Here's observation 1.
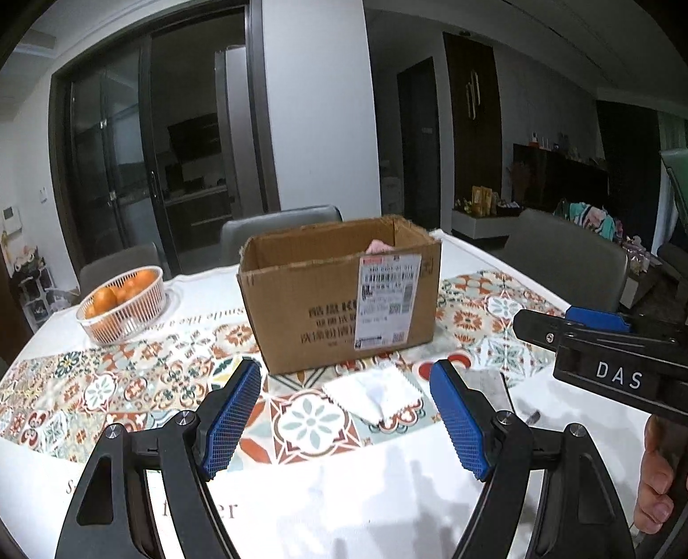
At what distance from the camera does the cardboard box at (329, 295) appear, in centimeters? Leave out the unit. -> 30
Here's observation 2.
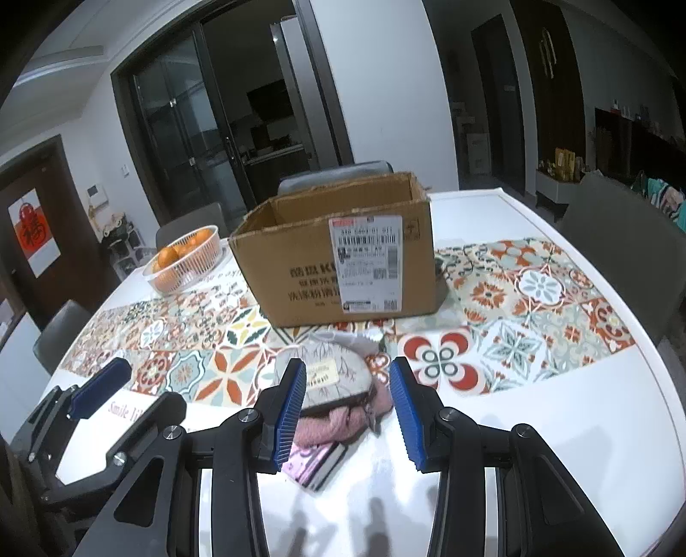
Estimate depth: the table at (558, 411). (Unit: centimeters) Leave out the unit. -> 18
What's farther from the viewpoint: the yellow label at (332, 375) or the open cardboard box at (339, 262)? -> open cardboard box
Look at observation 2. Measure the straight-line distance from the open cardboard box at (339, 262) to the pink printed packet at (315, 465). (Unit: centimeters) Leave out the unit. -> 21
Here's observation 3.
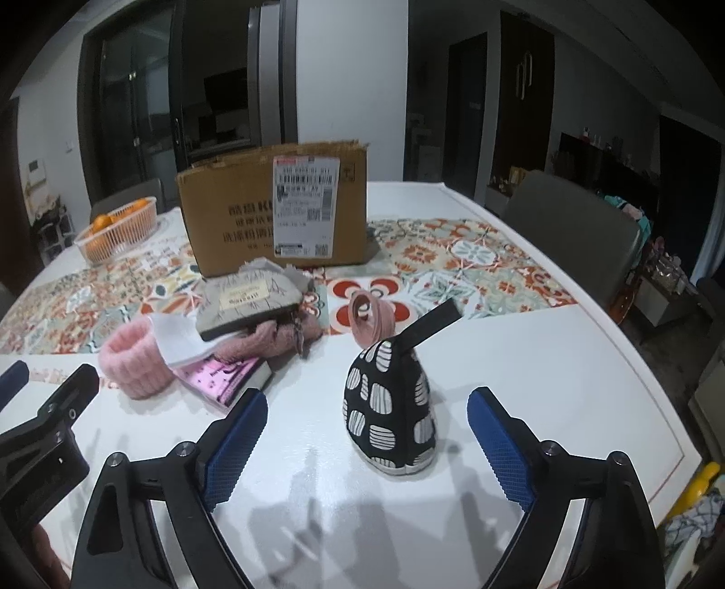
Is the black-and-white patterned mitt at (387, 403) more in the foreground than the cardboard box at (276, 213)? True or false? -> True
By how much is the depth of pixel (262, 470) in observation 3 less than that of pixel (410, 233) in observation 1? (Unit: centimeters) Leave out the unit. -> 22
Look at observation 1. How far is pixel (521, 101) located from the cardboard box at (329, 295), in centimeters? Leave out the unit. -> 351
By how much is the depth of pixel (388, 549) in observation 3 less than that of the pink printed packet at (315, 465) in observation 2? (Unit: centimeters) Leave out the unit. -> 6
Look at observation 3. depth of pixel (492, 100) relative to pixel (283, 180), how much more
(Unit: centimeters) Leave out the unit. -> 159
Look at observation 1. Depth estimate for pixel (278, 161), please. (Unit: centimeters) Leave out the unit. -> 137
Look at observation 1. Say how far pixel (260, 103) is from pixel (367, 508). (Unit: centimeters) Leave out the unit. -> 162
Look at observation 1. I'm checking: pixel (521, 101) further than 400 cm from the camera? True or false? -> False
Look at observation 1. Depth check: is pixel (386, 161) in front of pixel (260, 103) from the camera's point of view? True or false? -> False
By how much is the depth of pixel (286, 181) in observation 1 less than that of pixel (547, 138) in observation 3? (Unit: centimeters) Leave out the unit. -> 55
